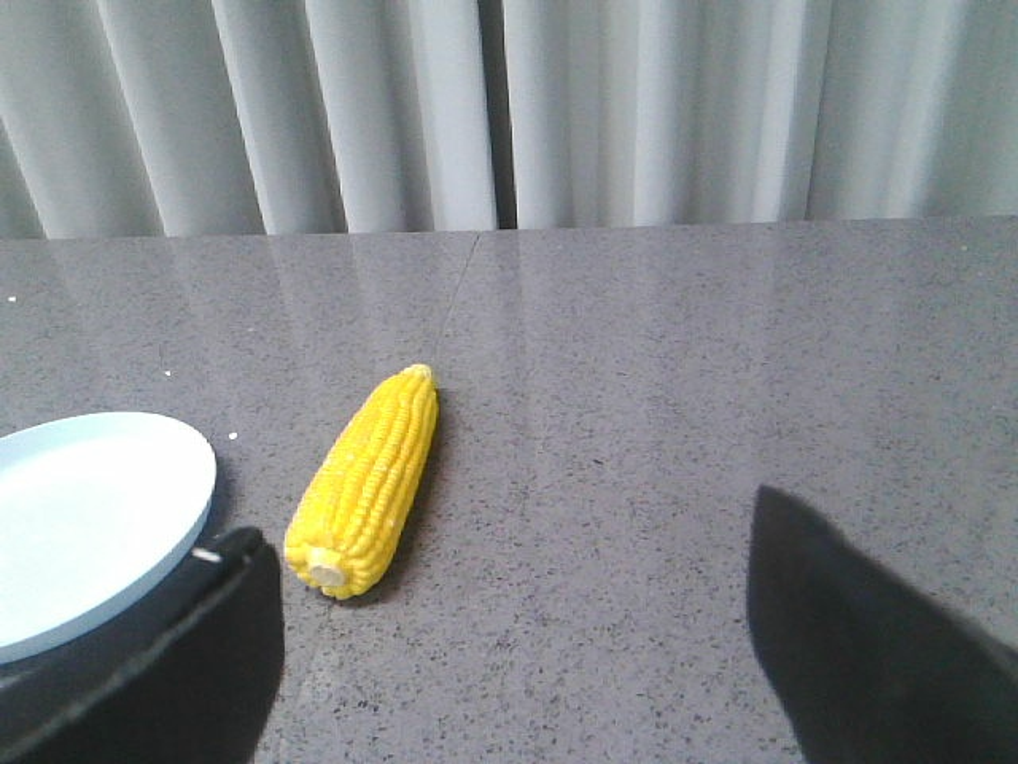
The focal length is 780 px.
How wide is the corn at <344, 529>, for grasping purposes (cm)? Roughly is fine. I'd put it at 5 cm.
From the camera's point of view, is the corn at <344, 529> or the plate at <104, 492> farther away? The farther one is the plate.
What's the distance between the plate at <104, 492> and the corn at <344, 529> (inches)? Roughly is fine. approx 7 in
